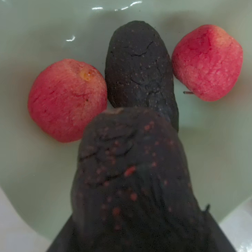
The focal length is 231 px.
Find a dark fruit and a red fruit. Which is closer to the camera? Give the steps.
Dark fruit: pixel (132, 169), depth ≈ 7.4 cm
Red fruit: pixel (67, 100), depth ≈ 14.8 cm
Comparison: 7.4 < 14.8
Closer to the camera: dark fruit
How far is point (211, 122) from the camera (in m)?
0.20
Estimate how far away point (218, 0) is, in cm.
19.2
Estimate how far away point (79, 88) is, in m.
0.15
